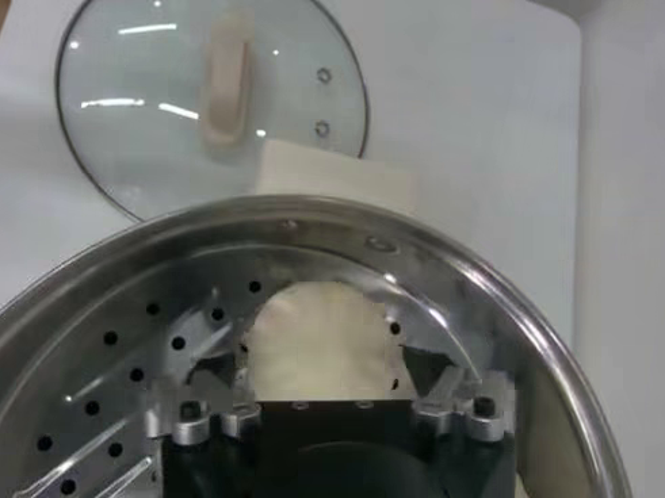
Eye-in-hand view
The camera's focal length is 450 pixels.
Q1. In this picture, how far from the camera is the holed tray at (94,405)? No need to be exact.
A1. Maybe 21 centimeters.

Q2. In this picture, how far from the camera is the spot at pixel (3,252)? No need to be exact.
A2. Maybe 34 centimeters.

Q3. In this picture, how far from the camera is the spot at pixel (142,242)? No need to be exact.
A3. Maybe 21 centimeters.

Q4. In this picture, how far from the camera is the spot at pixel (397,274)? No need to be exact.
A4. Maybe 24 centimeters.

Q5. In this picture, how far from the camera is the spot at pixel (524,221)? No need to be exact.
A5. Maybe 49 centimeters.

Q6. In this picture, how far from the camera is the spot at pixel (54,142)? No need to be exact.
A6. Maybe 36 centimeters.

